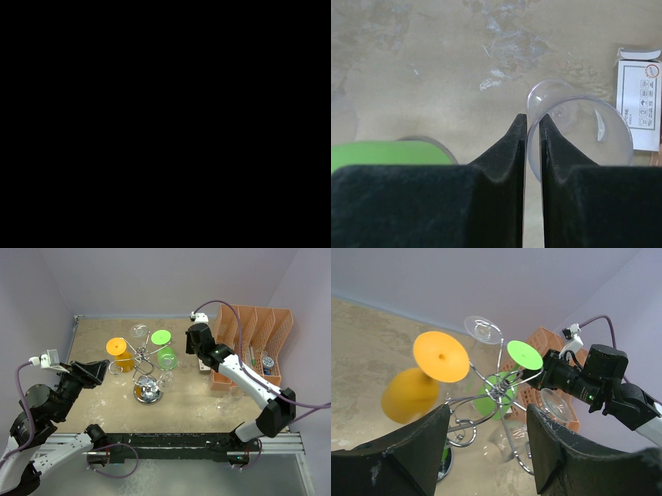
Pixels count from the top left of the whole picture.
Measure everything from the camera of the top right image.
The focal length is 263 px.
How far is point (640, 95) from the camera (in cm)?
32.5
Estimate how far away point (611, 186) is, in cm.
3.3
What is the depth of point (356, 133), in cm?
39.9
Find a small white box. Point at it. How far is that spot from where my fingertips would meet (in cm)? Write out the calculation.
Where the fingertips would meet: at (533, 119), depth: about 15.0 cm
Small white box: at (638, 103), depth: about 32.4 cm
Forward = object depth - fingertip depth = 32.4 - 15.0 = 17.4 cm
Right of the fingertips: about 12.9 cm
Down from the fingertips: about -0.1 cm
Total distance = sqrt(forward^2 + right^2 + down^2) = sqrt(17.4^2 + 12.9^2 + (-0.1)^2) = 21.7 cm
